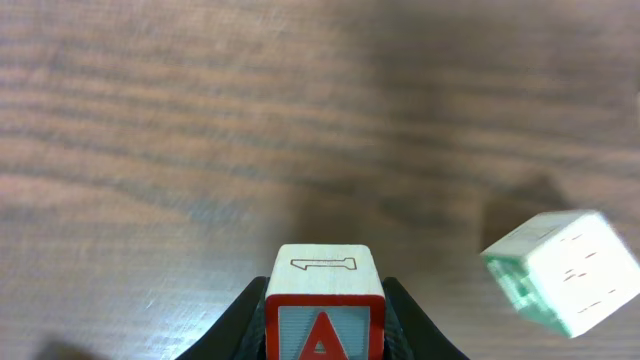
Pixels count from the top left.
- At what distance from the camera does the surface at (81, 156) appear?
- 5.5 in
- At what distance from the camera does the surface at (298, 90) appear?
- 5.8 in
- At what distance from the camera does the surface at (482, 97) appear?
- 5.8 in
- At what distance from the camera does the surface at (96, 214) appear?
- 5.3 in
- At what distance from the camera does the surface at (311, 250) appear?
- 4.0 in
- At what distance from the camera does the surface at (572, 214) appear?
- 4.6 in
